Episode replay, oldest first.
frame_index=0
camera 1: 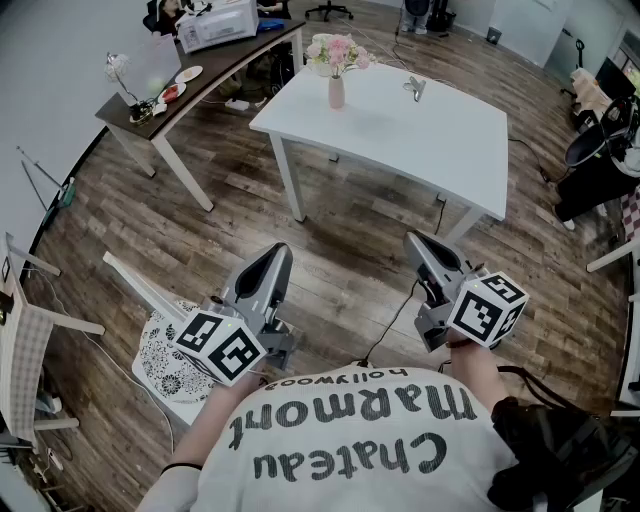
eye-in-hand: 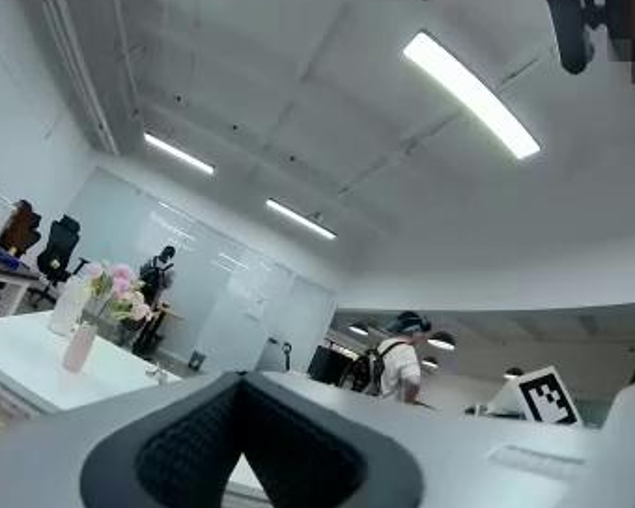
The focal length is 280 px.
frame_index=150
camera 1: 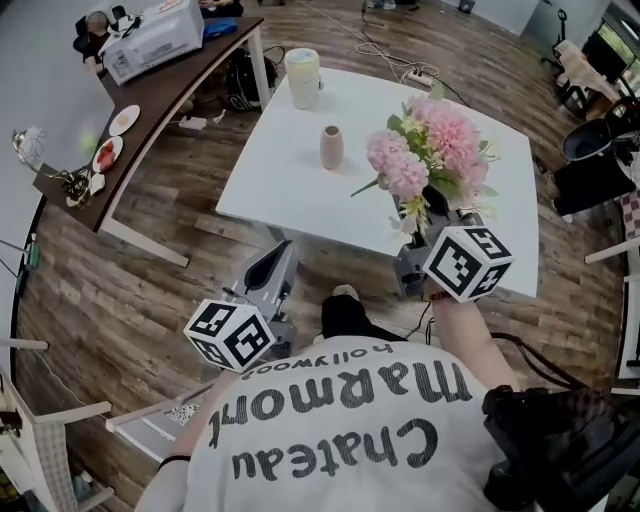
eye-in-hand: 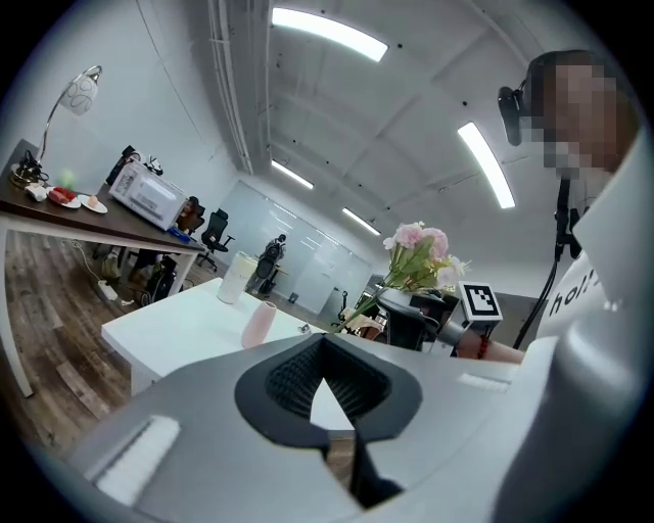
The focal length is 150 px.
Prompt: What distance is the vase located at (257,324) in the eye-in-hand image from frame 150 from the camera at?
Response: I'd say 0.34 m.

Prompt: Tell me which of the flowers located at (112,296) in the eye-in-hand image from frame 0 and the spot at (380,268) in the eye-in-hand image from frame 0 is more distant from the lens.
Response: The spot at (380,268) in the eye-in-hand image from frame 0 is more distant.

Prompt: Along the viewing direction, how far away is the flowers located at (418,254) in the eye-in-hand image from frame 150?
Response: It's about 0.20 m away.

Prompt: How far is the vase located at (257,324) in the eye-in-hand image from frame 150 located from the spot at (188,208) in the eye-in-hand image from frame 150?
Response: About 2.31 m.

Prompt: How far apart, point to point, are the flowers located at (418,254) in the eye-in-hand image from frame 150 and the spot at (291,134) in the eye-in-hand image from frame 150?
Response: approx 4.62 m

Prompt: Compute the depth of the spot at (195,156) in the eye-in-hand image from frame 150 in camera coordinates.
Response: I'd estimate 2.19 m.

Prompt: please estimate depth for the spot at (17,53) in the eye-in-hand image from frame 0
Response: I'd say 1.46 m.

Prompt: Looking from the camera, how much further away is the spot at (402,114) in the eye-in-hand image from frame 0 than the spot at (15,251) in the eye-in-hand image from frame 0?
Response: 1.61 m behind.

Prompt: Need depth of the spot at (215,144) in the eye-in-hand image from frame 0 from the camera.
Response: Somewhere near 4.49 m.

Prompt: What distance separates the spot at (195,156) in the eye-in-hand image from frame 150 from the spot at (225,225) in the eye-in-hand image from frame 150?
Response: They're about 1.64 m apart.

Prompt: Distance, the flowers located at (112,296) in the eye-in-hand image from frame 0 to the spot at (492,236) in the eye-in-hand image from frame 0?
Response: I'd say 4.04 m.

